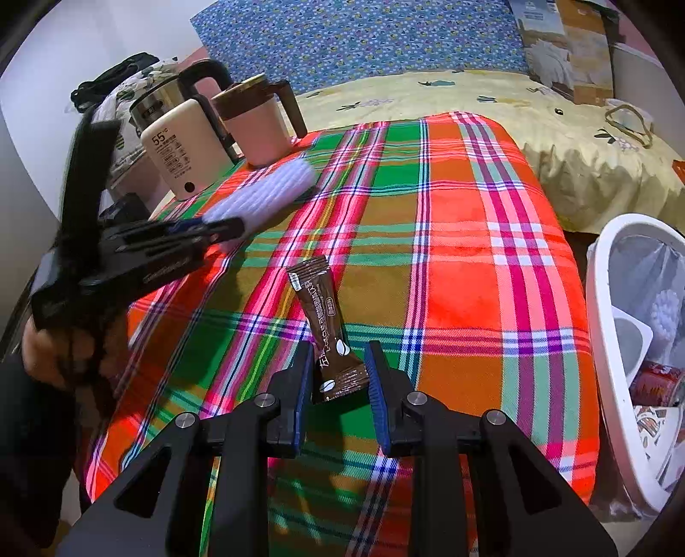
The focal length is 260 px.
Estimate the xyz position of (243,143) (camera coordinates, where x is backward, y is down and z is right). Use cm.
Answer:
(-26.6, -17.3, -10.9)

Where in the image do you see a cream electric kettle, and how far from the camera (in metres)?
[180, 150], 0.288 metres

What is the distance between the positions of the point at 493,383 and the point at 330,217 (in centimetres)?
13.7

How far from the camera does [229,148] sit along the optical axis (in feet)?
1.081

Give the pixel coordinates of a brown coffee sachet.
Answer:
(328, 326)

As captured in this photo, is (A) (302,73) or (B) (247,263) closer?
(B) (247,263)

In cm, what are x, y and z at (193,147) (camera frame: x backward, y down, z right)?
(-29.6, -20.2, -20.2)

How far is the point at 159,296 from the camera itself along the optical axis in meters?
0.191

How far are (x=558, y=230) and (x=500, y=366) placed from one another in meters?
0.094

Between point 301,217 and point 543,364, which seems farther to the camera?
point 301,217

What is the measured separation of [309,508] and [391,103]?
715 millimetres

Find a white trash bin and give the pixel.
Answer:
(608, 343)

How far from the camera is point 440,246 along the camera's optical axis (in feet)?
0.413

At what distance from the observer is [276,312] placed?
13.8 centimetres

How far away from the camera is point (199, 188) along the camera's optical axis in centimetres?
33.1

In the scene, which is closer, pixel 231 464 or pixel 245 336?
pixel 231 464

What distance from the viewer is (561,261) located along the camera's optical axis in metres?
0.096

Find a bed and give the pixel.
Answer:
(557, 129)

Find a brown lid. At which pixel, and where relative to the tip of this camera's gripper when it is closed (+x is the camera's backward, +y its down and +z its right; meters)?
[244, 98], offset (-0.092, -0.245, -0.101)

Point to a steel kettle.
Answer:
(159, 101)

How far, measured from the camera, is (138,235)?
5.29 inches

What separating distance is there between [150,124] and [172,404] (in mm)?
351

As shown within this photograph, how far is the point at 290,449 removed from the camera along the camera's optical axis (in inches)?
2.39
